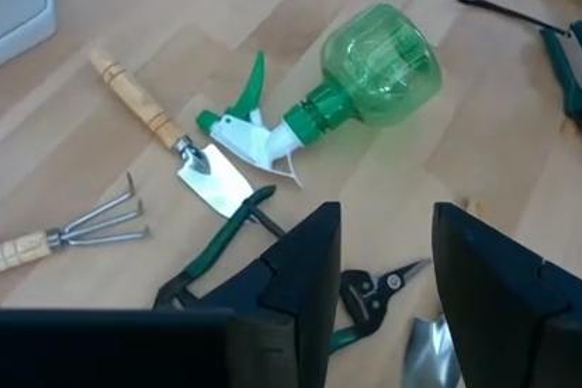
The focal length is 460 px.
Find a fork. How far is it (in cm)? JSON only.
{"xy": [17, 252], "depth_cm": 28.5}
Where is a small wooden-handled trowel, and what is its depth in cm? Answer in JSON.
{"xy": [158, 117], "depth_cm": 33.2}
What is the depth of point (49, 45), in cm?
35.3
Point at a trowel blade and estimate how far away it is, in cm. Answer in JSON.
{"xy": [423, 349], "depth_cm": 32.8}
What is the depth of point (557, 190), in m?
0.406
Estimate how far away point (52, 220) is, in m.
0.308
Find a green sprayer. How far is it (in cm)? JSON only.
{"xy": [360, 69], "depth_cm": 33.0}
